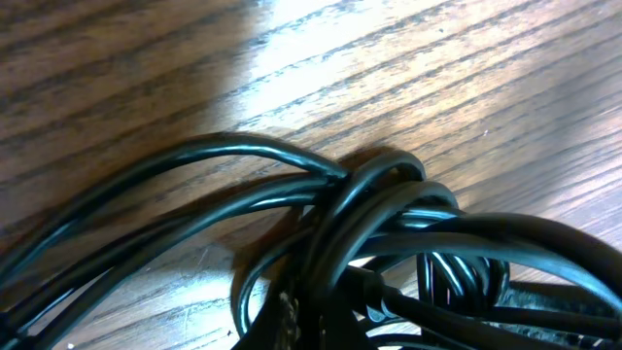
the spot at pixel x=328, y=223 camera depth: 8.6 centimeters.
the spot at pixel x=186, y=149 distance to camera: 6.8 centimeters.
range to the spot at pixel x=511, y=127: 10.8 centimeters.
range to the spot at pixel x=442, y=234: 8.7 centimeters.
